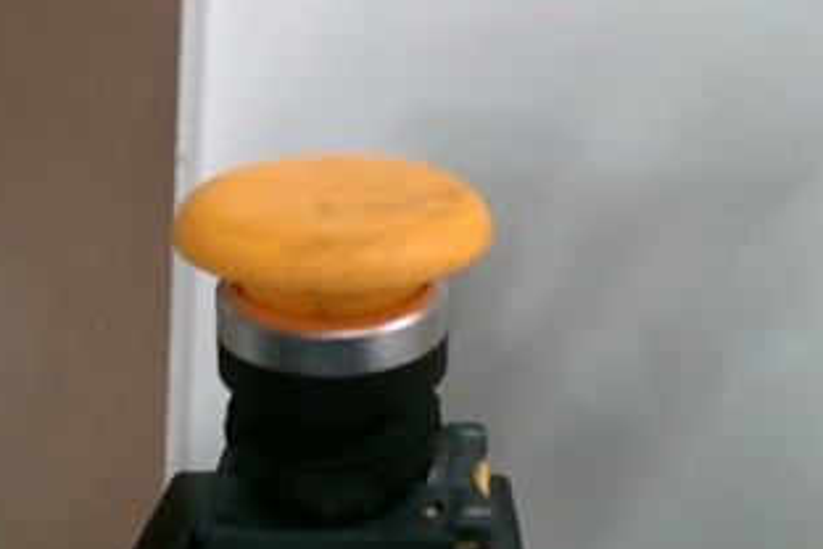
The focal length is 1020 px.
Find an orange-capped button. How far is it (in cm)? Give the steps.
Pixel: (328, 241)
Edge pixels: (175, 242), (489, 242)
Span in pixels = 489 − 175 = 314 px
True span ≈ 4.0 cm
Distance = focal length × true span / span in pixels = 1020 × 4.0 / 314 = 13.0 cm
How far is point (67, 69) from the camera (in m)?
0.437
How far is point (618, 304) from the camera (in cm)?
21.9
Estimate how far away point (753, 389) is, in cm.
22.1
